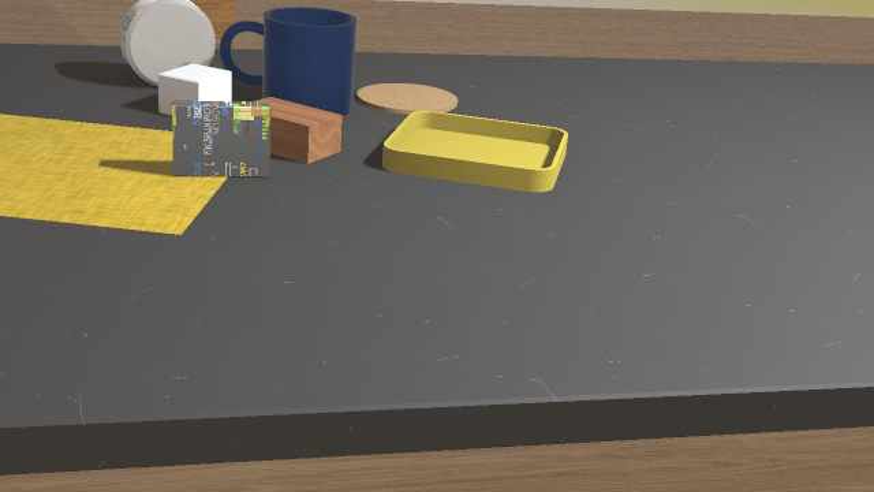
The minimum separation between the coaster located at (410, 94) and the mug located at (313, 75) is 15 mm.
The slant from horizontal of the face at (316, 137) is 90 deg.
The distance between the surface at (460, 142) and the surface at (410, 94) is 149 mm.
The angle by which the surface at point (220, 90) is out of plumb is 0 deg.
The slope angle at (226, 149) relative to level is 90 deg.
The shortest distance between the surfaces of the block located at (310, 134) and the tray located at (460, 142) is 40 mm.
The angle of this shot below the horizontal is 22 deg.
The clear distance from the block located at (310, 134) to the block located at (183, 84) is 62 mm.
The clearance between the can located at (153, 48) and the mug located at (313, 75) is 34 mm.
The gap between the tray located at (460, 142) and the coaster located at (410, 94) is 51 mm.
